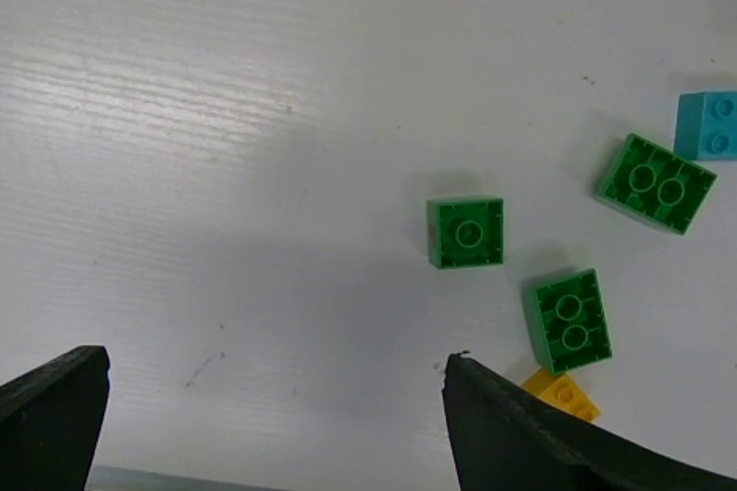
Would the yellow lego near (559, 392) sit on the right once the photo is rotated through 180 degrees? no
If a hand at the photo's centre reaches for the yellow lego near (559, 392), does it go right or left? right
